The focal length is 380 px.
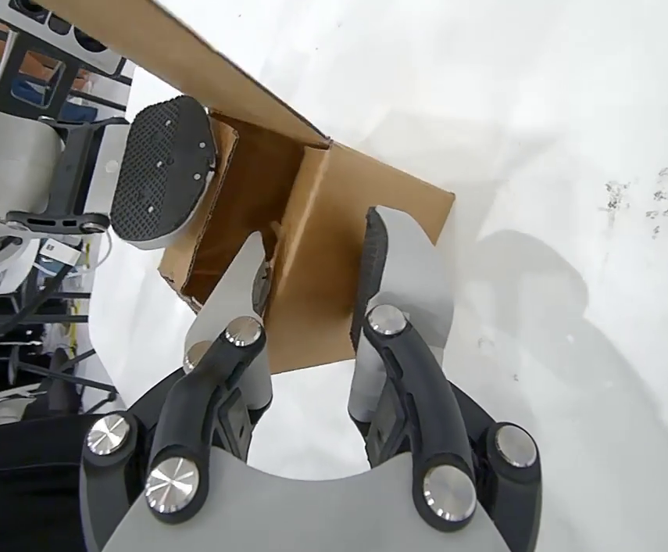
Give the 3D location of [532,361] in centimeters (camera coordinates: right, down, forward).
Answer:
(7.0, 3.2, 14.0)

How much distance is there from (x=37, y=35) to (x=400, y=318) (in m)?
0.22

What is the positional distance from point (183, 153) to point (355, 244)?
70 millimetres

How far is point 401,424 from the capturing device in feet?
0.25

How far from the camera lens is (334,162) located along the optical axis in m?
0.12

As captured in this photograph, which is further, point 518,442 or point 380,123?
point 380,123

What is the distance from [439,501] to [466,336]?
105mm

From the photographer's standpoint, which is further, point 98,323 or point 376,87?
point 98,323

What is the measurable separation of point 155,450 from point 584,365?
0.423ft

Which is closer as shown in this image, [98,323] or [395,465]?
[395,465]

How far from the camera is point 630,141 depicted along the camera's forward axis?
0.12 meters

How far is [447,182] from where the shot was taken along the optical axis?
0.17 metres

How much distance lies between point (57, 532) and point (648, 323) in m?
0.89

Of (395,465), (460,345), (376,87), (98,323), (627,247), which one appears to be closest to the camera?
(395,465)

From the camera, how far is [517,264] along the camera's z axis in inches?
5.66

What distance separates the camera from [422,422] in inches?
2.80

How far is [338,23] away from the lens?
216 millimetres

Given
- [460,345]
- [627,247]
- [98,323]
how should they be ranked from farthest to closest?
[98,323]
[460,345]
[627,247]

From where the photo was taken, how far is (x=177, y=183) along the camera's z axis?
130 millimetres

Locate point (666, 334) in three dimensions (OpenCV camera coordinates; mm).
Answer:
(99, 18, 112)

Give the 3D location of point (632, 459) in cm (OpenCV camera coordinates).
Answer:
(9.1, 5.6, 11.8)

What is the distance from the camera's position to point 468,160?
158 millimetres

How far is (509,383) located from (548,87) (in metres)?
0.11
